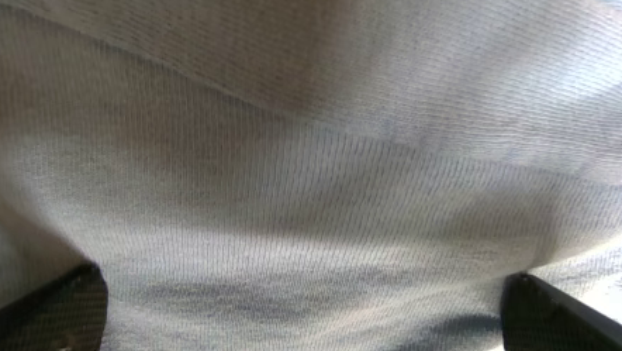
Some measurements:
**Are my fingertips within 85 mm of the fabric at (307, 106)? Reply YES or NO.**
YES

